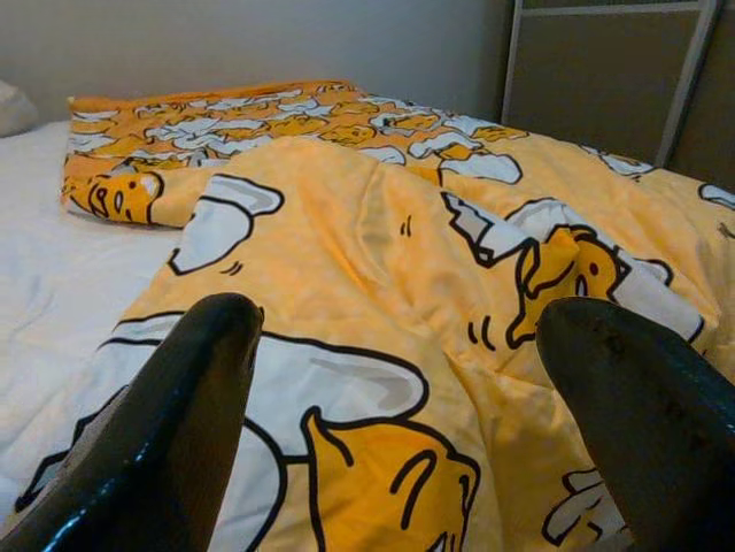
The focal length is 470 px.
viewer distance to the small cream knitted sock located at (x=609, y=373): no small cream knitted sock in this image
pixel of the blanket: (x=380, y=230)
